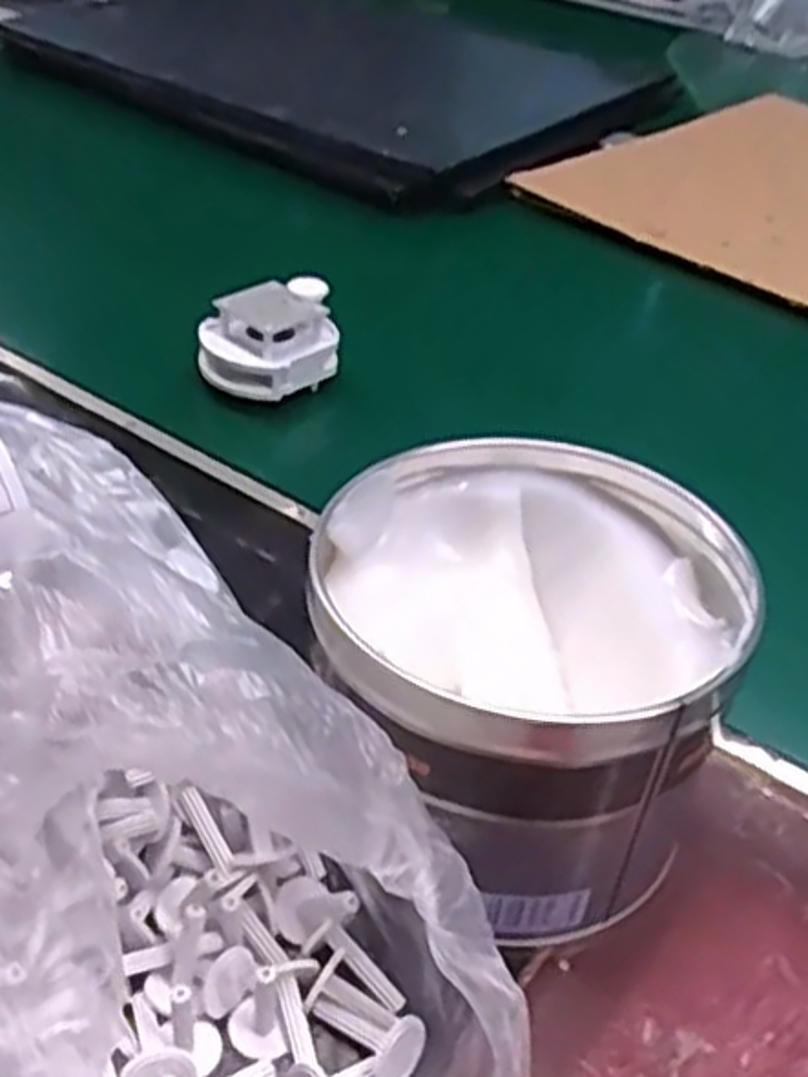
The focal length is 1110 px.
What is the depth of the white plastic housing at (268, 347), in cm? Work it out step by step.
Endpoints: (197, 339), (339, 339)
Actual size ~ 7.3 cm
Size in the image = 339 - 197 = 142 px
Distance = focal length * actual size / size in the image = 1110 * 7.3 / 142 = 57.1 cm
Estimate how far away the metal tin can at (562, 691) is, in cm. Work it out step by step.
Endpoints: (533, 439), (533, 946)
Actual size ~ 16.1 cm
Size in the image = 946 - 439 = 507 px
Distance = focal length * actual size / size in the image = 1110 * 16.1 / 507 = 35.2 cm
